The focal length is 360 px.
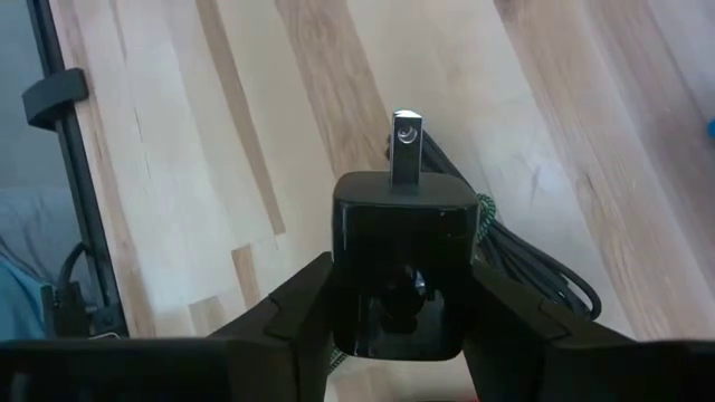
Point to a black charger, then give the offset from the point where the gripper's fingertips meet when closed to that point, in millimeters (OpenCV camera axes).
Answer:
[402, 259], offset (-1, -6, -30)

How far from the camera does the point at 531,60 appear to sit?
22.3 cm

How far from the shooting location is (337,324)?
0.086 meters

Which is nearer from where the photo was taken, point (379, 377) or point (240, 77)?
point (379, 377)

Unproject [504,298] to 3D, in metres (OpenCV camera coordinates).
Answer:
(0.030, 0.019, 0.074)

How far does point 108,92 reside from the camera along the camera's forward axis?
0.286 meters

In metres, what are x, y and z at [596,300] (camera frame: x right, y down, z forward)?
(0.125, 0.051, 0.188)

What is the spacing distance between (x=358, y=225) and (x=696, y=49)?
249 millimetres

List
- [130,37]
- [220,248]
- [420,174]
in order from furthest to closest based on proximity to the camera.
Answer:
[130,37], [220,248], [420,174]

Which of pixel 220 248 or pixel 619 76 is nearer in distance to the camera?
pixel 619 76

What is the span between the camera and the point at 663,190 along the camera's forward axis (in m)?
0.203

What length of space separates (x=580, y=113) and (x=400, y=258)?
0.195m

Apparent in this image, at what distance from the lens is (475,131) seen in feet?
0.743

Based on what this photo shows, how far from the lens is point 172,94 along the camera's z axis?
0.897 ft

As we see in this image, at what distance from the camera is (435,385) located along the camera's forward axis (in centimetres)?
22.1

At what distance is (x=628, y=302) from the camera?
0.203 metres

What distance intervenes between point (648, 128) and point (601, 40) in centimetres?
5.9

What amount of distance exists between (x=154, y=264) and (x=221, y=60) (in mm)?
159
